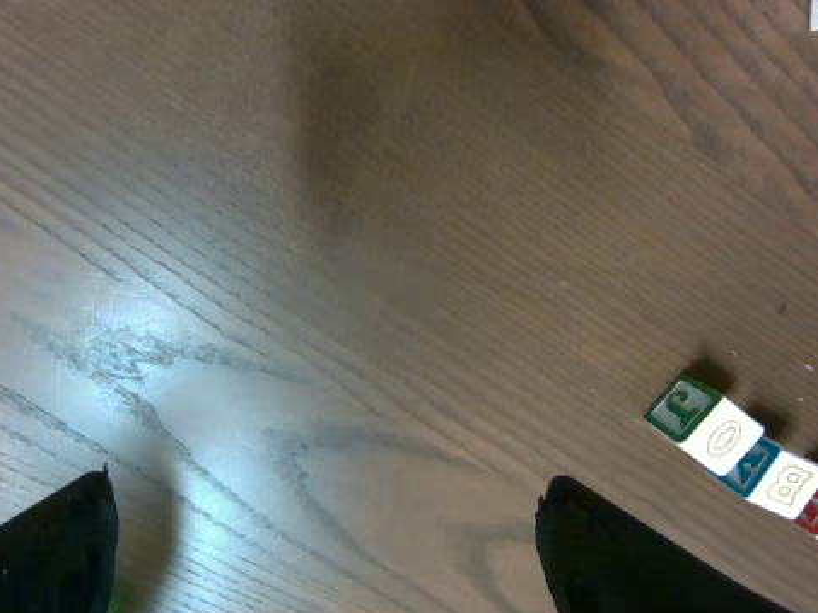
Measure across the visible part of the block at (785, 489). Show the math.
Physical span ≈ 2.9 cm
Endpoints: (770, 510), (806, 460)
Apparent span = √((806 − 770)² + (510 − 460)²) = 62 px
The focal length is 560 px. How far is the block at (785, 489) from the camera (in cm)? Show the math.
Distance from the camera = focal length × physical span / apparent span = 560 × 2.9 / 62 = 26.2 cm
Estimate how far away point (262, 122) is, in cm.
23.1
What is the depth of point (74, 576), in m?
0.08
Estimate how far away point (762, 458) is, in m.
0.26
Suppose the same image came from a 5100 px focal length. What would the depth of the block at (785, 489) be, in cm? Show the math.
Distance from the camera = focal length × physical span / apparent span = 5100 × 2.9 / 62 = 238.5 cm
